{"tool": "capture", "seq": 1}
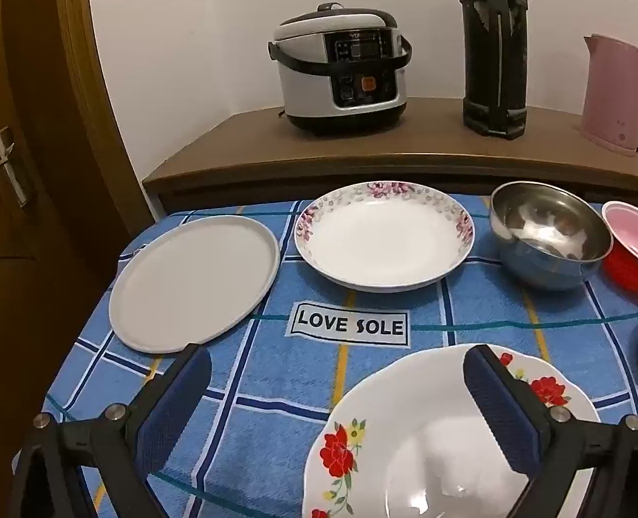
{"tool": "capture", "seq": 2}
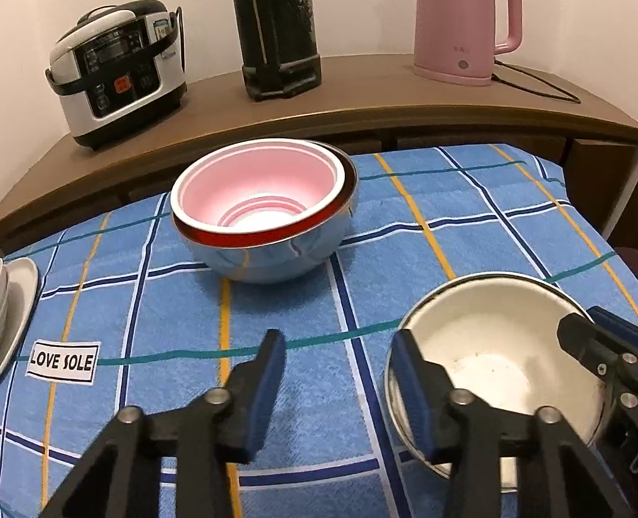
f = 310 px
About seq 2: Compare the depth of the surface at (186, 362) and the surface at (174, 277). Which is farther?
the surface at (174, 277)

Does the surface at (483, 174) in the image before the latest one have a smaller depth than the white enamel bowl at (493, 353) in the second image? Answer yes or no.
no

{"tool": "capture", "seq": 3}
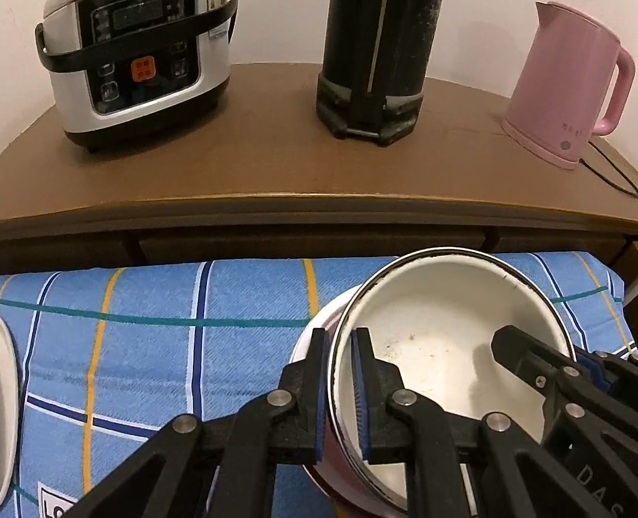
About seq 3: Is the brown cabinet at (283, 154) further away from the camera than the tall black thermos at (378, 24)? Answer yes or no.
yes

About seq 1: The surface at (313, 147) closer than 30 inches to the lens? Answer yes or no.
yes

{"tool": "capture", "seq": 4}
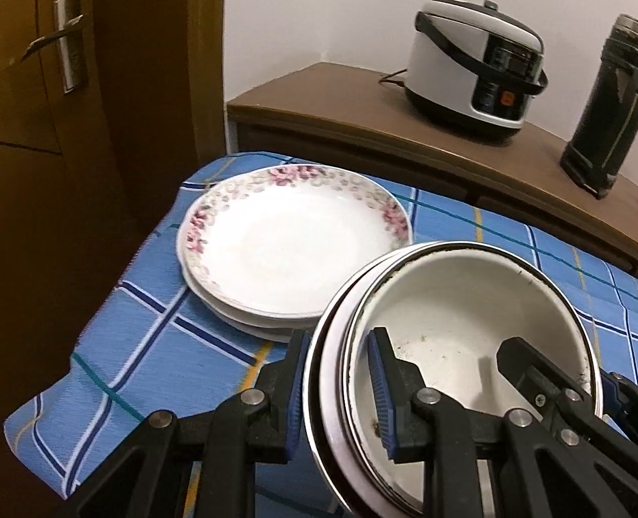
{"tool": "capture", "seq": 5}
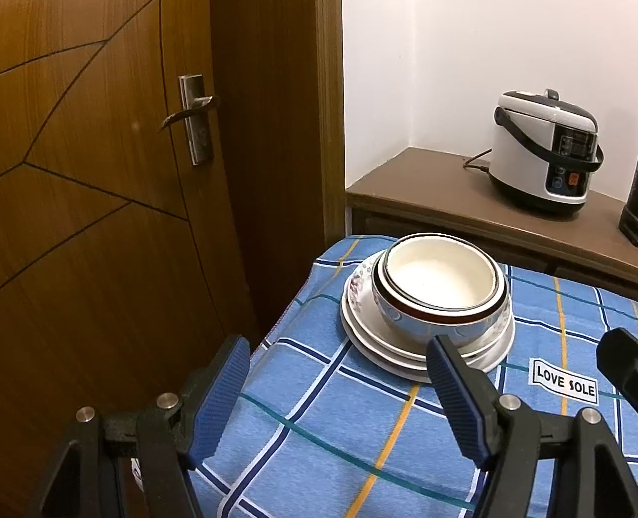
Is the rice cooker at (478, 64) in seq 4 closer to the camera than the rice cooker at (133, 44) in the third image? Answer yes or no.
no

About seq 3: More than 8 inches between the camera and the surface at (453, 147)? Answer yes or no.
yes

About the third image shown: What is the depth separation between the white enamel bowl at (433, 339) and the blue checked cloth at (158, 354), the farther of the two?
about 1.3 inches

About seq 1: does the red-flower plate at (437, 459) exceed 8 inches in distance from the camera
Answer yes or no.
no

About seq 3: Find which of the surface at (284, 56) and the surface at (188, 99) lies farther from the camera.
the surface at (284, 56)

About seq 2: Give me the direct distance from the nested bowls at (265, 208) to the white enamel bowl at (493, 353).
about 7.6 inches

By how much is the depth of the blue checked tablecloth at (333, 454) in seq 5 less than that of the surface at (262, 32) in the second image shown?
3.4 inches

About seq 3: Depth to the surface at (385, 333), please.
about 5.4 inches

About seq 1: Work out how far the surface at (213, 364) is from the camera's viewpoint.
about 8.8 inches

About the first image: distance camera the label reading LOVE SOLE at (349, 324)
about 9.3 inches

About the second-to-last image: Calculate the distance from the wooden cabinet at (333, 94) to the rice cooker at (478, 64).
about 9.4 inches

